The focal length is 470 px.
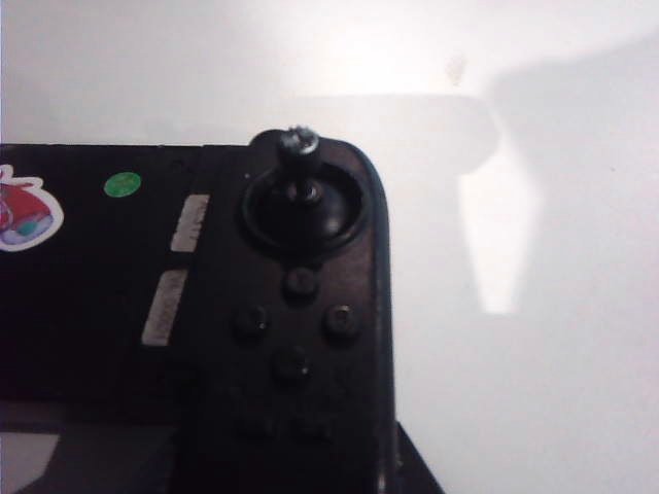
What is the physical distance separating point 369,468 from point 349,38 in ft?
0.57

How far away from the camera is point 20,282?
114 millimetres

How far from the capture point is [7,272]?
0.380 feet

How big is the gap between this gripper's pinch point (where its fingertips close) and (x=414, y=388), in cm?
4.4

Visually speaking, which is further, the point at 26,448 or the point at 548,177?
the point at 548,177

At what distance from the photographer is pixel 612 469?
0.12 m

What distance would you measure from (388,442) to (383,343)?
0.059 ft

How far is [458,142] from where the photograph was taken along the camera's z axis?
0.17 meters

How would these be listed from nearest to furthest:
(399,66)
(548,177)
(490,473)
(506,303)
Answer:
1. (490,473)
2. (506,303)
3. (548,177)
4. (399,66)

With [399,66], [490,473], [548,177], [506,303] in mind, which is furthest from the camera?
[399,66]

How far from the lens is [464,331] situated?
13.5cm

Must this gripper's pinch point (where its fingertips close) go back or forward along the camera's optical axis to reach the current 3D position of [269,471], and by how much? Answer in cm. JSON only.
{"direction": "back", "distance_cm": 1.8}

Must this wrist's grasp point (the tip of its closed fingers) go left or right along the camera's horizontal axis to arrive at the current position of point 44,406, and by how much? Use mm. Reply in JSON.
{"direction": "left", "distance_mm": 52}

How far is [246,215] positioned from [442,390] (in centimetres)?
7.1

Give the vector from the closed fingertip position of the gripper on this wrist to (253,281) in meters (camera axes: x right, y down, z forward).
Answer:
(-0.008, -0.030, 0.003)

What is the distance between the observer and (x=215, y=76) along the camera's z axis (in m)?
0.19

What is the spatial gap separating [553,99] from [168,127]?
14.5 centimetres

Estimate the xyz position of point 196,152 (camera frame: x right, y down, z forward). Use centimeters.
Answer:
(-4.1, -2.7, 13.7)

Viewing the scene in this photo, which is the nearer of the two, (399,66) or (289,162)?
(289,162)

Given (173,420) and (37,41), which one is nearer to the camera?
(173,420)

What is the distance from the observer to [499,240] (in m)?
0.15

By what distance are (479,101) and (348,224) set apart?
10.1 cm

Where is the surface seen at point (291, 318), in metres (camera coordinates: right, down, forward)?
(-0.009, 0.015, 0.093)

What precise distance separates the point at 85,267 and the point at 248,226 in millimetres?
45

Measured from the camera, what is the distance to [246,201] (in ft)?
0.35

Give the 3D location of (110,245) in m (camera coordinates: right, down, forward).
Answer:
(-0.057, 0.000, 0.119)

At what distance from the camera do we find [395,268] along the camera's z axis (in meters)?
0.14
